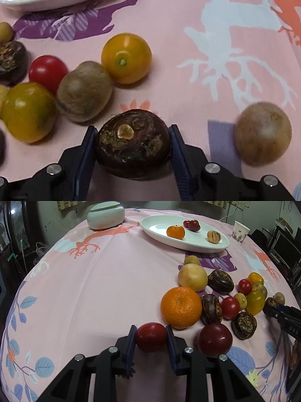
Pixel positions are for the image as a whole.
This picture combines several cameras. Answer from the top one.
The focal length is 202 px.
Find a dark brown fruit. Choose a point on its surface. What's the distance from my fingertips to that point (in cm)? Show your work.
Where the fingertips would meet: pixel (135, 135), depth: about 12.9 cm
Dark brown fruit: pixel (133, 144), depth: about 9.7 cm
Ahead = object depth - fingertip depth = 9.7 - 12.9 = -3.2 cm
Right of the fingertips: about -0.1 cm
Down from the fingertips: about -0.4 cm
Straight-line distance = sqrt(ahead^2 + right^2 + down^2) = sqrt((-3.2)^2 + (-0.1)^2 + (-0.4)^2) = 3.2 cm
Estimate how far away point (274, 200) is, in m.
0.052
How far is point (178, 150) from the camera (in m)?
0.092
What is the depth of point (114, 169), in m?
0.093
